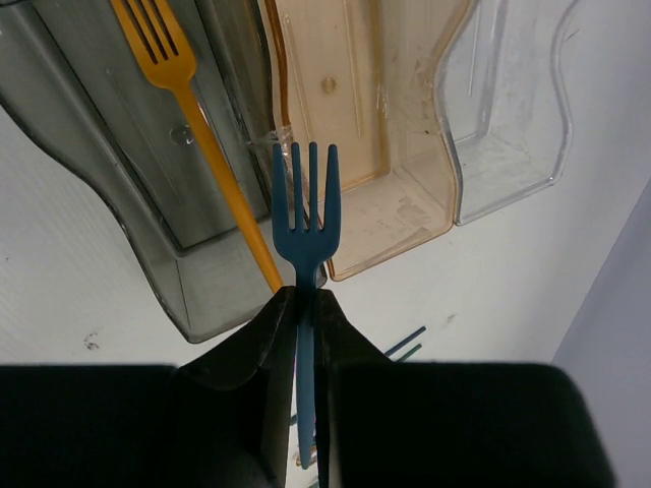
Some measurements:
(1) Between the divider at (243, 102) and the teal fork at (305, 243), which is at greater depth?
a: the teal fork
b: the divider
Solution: b
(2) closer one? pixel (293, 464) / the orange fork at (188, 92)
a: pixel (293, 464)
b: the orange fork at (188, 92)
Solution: b
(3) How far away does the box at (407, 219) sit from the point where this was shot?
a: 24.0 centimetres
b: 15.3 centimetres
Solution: a
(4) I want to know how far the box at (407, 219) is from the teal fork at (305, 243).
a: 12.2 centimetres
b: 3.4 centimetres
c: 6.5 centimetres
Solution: a
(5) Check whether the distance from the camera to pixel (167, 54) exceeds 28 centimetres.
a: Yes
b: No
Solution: b
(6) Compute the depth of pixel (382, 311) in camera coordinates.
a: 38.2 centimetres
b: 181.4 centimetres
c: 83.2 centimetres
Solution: a
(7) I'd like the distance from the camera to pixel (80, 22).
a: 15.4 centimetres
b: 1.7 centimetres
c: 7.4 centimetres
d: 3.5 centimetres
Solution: a
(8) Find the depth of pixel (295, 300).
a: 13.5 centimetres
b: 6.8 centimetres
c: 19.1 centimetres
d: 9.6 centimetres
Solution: a
